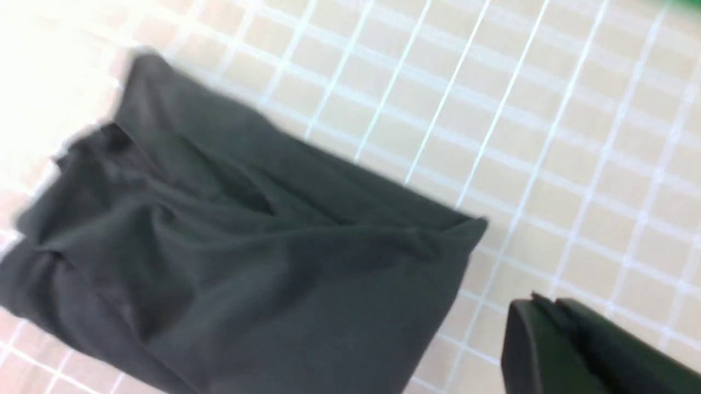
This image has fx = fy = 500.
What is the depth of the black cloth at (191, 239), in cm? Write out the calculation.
Actual size: about 31.5 cm
Edge pixels: (60, 174), (421, 355)
Size in pixels = sqrt((421 - 60)^2 + (355 - 174)^2) = 404 px
Depth = focal length * actual size / size in pixels = 500 * 31.5 / 404 = 39.0 cm
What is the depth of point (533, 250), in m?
0.41
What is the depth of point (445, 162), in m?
0.42
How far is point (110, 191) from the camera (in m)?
0.40
